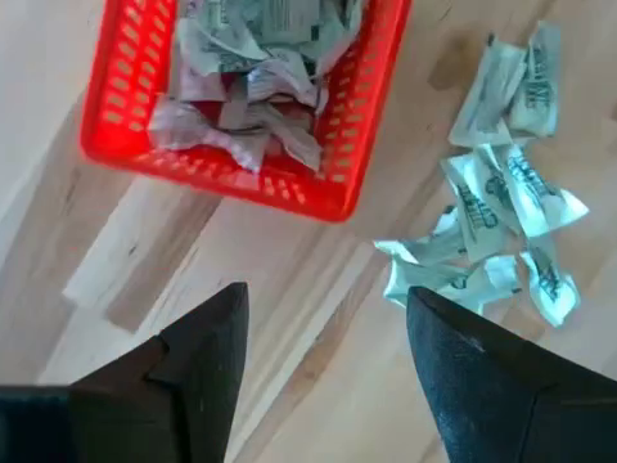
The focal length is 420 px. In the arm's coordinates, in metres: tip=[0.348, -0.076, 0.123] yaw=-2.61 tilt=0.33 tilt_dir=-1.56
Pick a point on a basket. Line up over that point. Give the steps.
Basket: pixel (248, 109)
Spot straight below the gripper: (279, 255)
Gap right in the picture ≈ -0.017 m
Gap up in the picture ≈ 0.075 m
Picture right, in the arm's axes = (cos(yaw), sin(yaw)) = (cos(-2.61), sin(-2.61)) = (-0.862, -0.507)
Picture up, in the arm's axes = (-sin(yaw), cos(yaw)) = (0.507, -0.862)
Move = gap right · picture right + gap up · picture up = -0.017 · (-0.862, -0.507) + 0.075 · (0.507, -0.862) = (0.053, -0.056) m
Goal = tip + move = (0.348, -0.076) + (0.053, -0.056) = (0.401, -0.132) m
Length of the move = √(0.053² + (-0.056)²) = 0.077 m
Lined up to begin with (within 0.02 m)? 0.077 ≥ 0.02, so no
